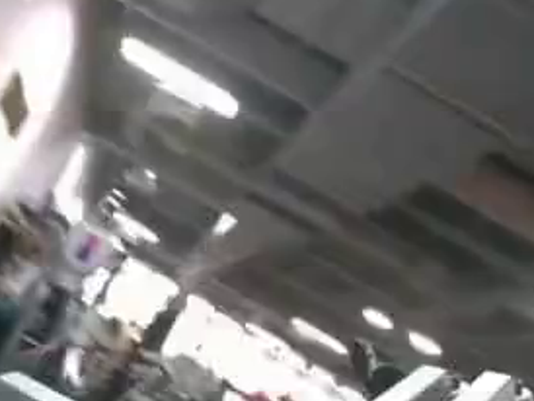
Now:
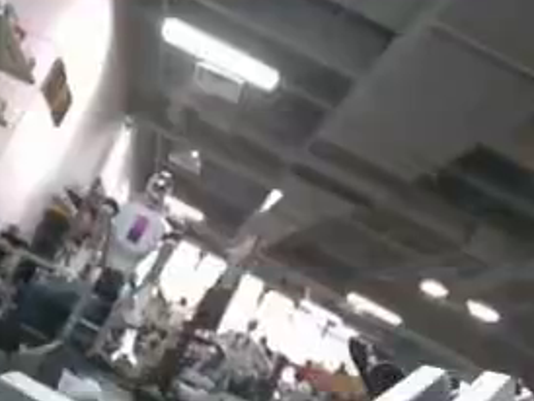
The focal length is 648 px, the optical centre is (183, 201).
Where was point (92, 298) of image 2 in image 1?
[37, 315]
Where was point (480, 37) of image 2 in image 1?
[430, 79]
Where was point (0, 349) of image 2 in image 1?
out of view
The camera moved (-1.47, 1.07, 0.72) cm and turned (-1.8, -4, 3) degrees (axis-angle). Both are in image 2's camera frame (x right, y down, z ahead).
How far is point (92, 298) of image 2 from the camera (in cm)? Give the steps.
Match in image 1: (37, 315)
Lens distortion: small
Corrected for the turn = (37, 315) rotated by (1.8, 4, -3) degrees = (90, 299)
Parallax in x = 90 - 92 = -2 px, too small to triangulate
Depth by eye ≈ 422.0 cm
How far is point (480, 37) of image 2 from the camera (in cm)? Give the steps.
Match in image 1: (430, 79)
Lens distortion: small
Corrected for the turn = (430, 79) rotated by (1.8, 4, -3) degrees = (478, 39)
Parallax in x = 478 - 480 = -2 px, too small to triangulate
Depth by eye ≈ 374.6 cm
